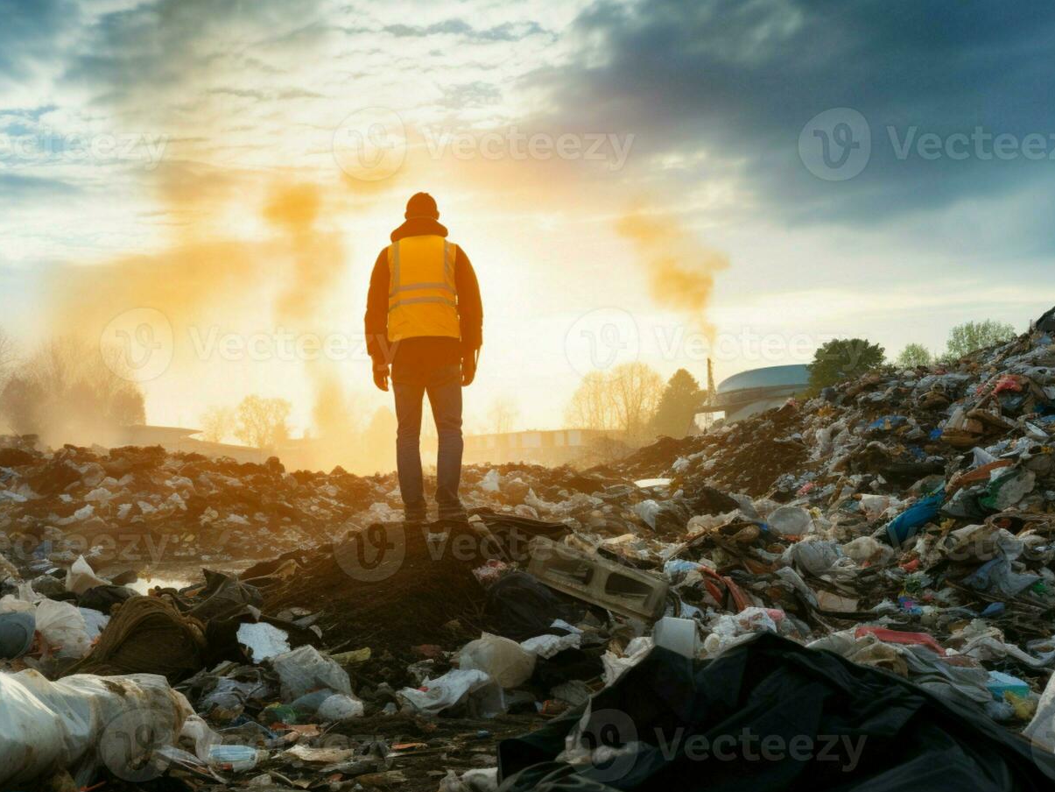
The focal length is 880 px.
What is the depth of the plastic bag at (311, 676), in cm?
387.7
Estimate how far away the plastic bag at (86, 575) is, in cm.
566.8
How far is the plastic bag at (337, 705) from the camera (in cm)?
363.9
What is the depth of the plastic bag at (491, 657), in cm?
389.8
